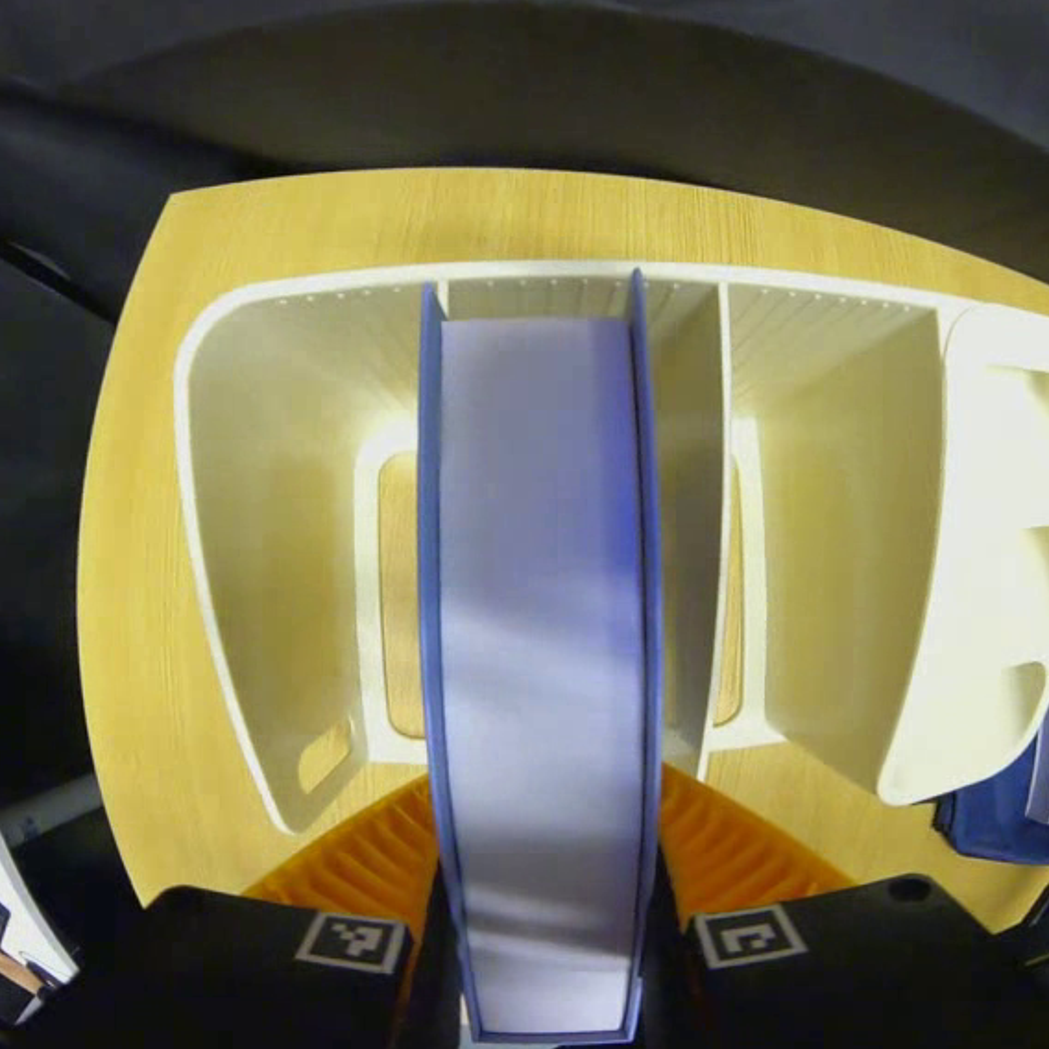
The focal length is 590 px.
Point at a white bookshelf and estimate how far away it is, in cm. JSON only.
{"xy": [854, 551], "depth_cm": 21.8}
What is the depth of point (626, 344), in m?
0.11
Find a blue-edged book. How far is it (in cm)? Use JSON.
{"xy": [540, 625], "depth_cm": 10.4}
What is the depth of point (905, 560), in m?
0.18
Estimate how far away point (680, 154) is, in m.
0.30
